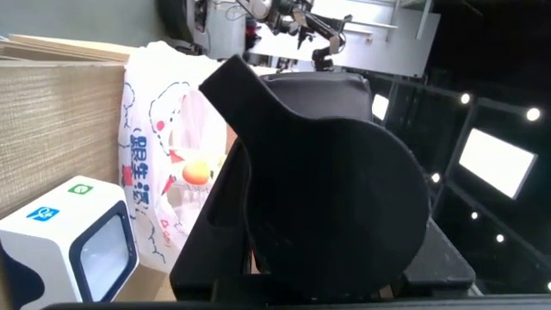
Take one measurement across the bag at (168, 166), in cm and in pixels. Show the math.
Physical size ≈ 32.4 cm
Edge pixels: (158, 270), (180, 54)
Size in the image = √((180 - 158)² + (270 - 54)²) = 217 px
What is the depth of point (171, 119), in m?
0.36
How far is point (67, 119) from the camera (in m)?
0.27
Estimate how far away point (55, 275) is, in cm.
22.9
